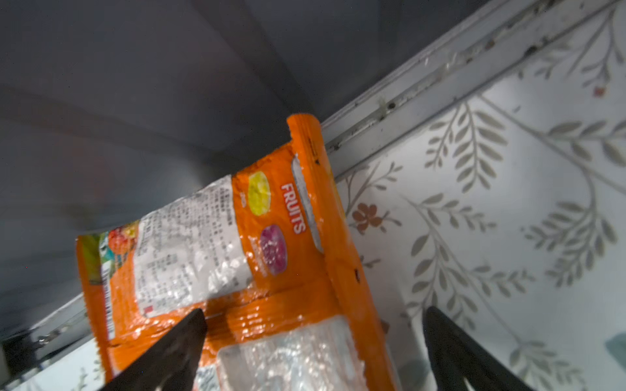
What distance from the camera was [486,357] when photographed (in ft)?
0.219

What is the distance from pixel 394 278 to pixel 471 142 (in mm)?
64

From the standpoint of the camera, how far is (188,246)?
0.322ft

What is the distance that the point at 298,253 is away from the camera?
0.282 ft

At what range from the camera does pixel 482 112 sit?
0.092 metres

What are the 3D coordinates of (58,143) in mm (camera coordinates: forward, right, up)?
(75, -87, 17)

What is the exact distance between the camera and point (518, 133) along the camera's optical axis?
3.48 inches

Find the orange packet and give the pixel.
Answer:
(217, 258)

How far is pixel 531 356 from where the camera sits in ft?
0.280

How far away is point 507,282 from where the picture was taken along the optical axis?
8.8 cm

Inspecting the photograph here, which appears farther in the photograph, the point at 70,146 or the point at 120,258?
the point at 120,258

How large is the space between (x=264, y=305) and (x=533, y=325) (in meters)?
0.106

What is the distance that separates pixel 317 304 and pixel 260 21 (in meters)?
0.093

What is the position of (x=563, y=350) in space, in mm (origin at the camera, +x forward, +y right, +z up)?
(83, 95, -55)

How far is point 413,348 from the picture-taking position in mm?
97

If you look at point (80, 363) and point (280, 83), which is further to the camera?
point (80, 363)

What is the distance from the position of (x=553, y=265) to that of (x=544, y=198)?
24 mm

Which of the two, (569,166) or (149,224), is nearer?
(569,166)
